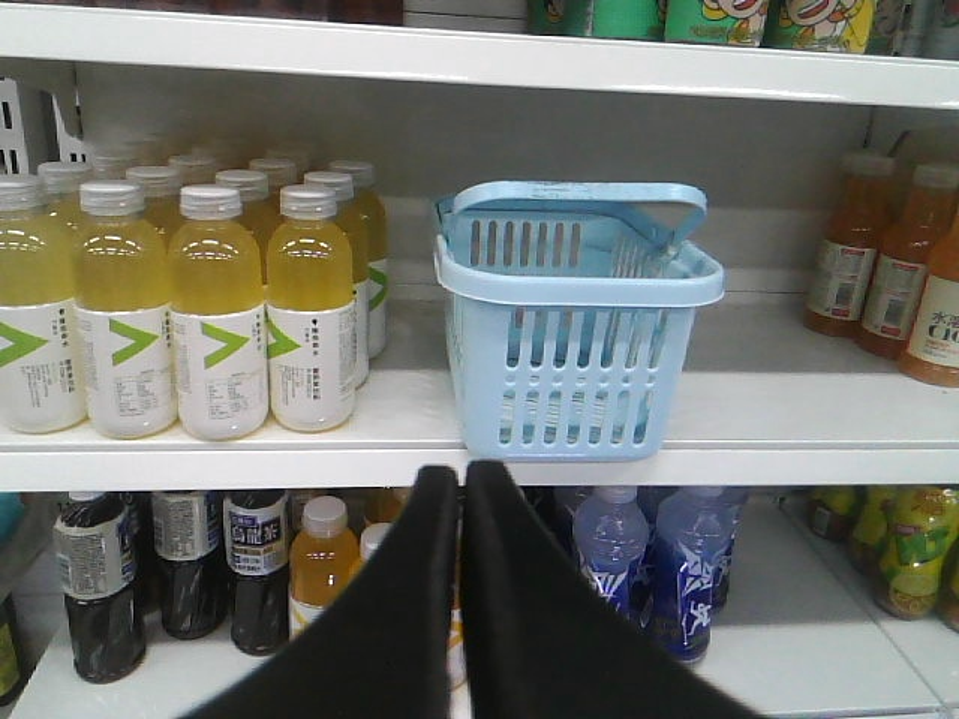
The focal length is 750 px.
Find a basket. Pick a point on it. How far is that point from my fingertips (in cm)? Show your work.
Where the fingertips would meet: pixel (463, 518), depth ≈ 12.0 cm
Basket: pixel (574, 298), depth ≈ 47.8 cm
Ahead = object depth − fingertip depth = 47.8 − 12.0 = 35.8 cm
Right of the fingertips ≈ 7.2 cm
Down from the fingertips ≈ -5.1 cm
Total distance = √(ahead² + right² + down²) = √(35.8² + 7.2² + (-5.1)²) = 36.9 cm
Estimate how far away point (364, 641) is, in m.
0.070
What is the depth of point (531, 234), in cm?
72.8
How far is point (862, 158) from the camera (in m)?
0.814
